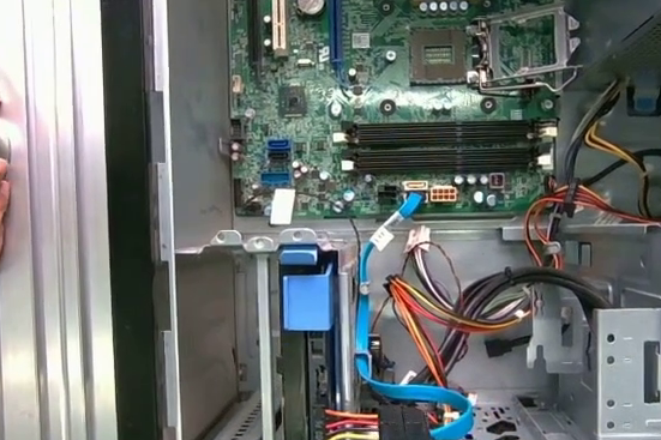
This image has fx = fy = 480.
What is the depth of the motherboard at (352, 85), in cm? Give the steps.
True span ≈ 23.3 cm
Endpoints: (230, 85), (545, 85)
Span in pixels = 545 − 230 = 315 px
Depth = focal length × true span ÷ span in pixels = 480 × 23.3 ÷ 315 = 35.5 cm
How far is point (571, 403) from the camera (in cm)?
34.0
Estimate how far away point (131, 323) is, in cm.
21.1
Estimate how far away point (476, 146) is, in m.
0.354
